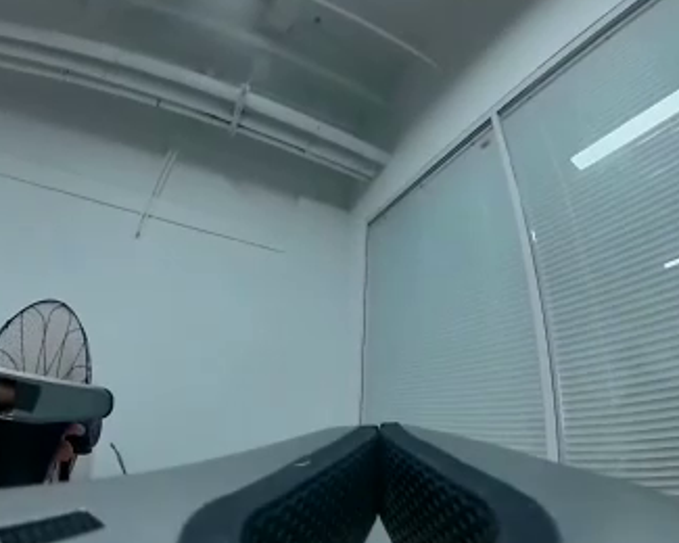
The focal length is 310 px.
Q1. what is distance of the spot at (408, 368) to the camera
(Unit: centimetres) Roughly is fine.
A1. 141

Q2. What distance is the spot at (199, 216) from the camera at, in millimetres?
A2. 2009

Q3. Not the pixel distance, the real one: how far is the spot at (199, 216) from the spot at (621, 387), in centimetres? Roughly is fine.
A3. 226

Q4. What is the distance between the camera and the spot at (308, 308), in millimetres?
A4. 2038

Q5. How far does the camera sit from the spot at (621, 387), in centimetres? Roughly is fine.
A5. 58

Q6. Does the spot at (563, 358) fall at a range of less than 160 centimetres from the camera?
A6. Yes

